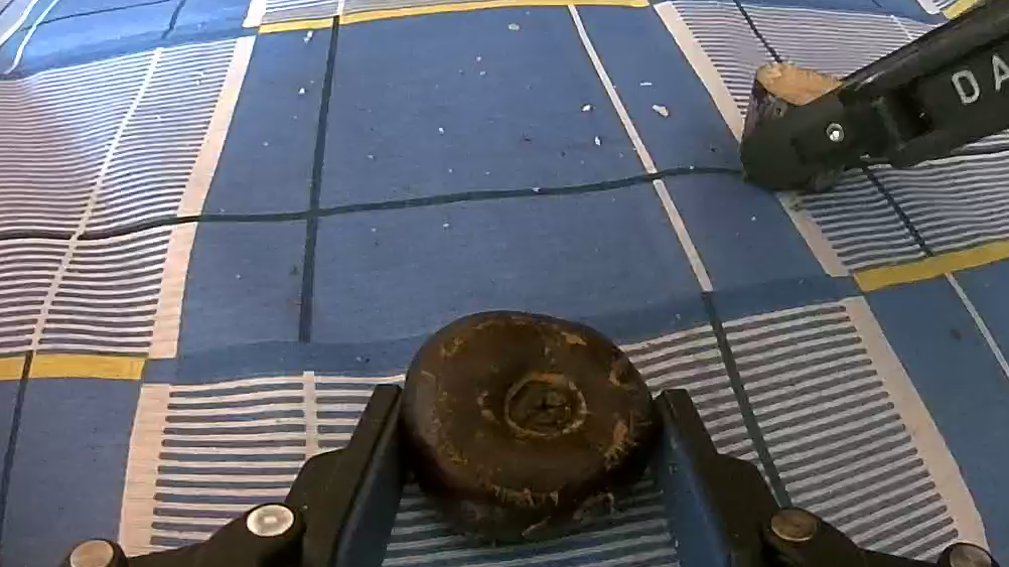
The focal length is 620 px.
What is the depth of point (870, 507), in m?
0.107
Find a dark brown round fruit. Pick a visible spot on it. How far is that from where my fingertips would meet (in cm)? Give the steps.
Where the fingertips would meet: at (526, 403), depth ≈ 13.1 cm
Dark brown round fruit: at (529, 419), depth ≈ 10.1 cm
Forward = object depth - fingertip depth = 10.1 - 13.1 = -3.0 cm
Right of the fingertips ≈ 0.1 cm
Down from the fingertips ≈ -0.5 cm
Straight-line distance = √(forward² + right² + down²) = √((-3.0)² + 0.1² + (-0.5)²) = 3.0 cm
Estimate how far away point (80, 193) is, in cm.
16.1
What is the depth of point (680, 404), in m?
0.105
